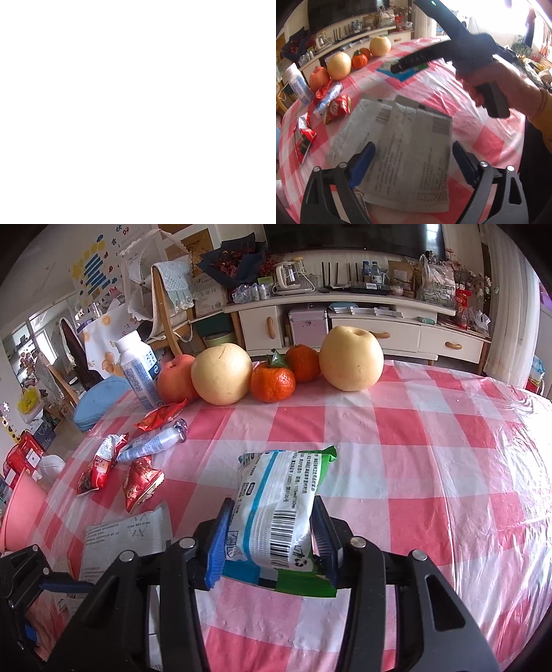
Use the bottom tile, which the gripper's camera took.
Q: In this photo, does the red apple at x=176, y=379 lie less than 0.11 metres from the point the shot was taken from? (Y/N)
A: N
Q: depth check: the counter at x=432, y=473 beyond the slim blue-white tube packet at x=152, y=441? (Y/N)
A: N
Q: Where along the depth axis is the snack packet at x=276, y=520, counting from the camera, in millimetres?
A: 97 millimetres
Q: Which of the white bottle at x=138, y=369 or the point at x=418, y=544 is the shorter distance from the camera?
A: the point at x=418, y=544
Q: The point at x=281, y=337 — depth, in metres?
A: 1.173 metres
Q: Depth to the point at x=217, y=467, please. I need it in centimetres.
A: 19.8 centimetres
